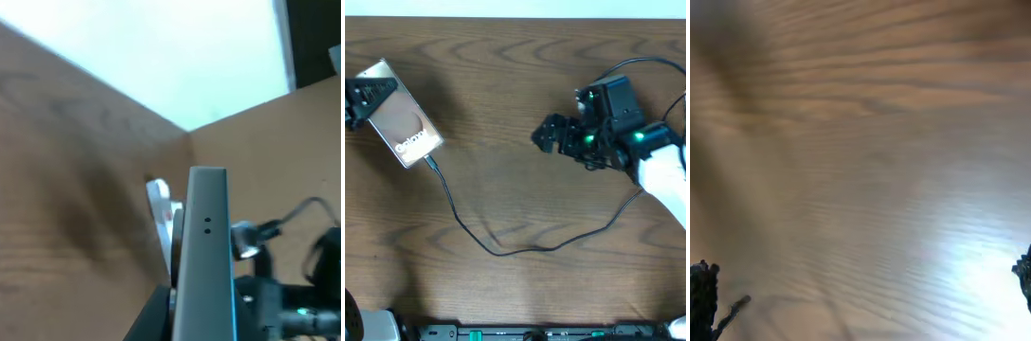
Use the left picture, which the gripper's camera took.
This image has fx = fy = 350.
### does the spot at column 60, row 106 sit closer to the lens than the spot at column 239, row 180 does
Yes.

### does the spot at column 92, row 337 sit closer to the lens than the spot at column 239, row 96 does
Yes.

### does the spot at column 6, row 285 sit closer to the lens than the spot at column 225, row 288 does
No.

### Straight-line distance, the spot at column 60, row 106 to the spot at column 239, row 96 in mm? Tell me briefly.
Looks like 600 mm.

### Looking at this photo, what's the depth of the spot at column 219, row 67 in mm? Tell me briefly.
It's roughly 826 mm from the lens.

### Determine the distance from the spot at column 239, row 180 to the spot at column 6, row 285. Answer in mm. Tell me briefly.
Close to 852 mm.

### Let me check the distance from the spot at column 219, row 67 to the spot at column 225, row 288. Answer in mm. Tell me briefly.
I'd say 805 mm.

